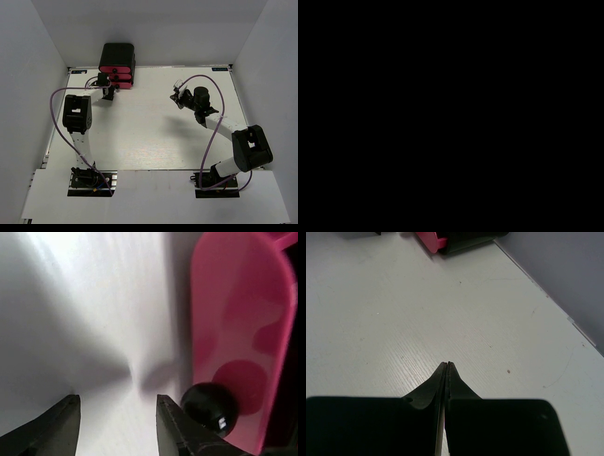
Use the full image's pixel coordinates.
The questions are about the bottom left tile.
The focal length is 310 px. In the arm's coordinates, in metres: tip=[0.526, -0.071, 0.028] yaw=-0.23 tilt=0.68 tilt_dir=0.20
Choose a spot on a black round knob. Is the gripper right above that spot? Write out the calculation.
Black round knob: at (210, 408)
Spot straight below the gripper: (101, 387)
Offset right in the picture ~ 0.032 m
Offset up in the picture ~ 0.001 m
Picture right, in the arm's axes = (cos(yaw), sin(yaw)) = (cos(-0.23), sin(-0.23)) = (0.974, -0.228)
Picture up, in the arm's axes = (-sin(yaw), cos(yaw)) = (0.228, 0.974)
Move = offset right * picture right + offset up * picture up = 0.032 * (0.974, -0.228) + 0.001 * (0.228, 0.974) = (0.031, -0.006) m
Target = tip + move = (0.526, -0.071) + (0.031, -0.006) = (0.557, -0.077) m
Length of the move = sqrt(0.031**2 + (-0.006)**2) = 0.032 m
Lined up (within 0.02 m)? 0.032 >= 0.02, so no
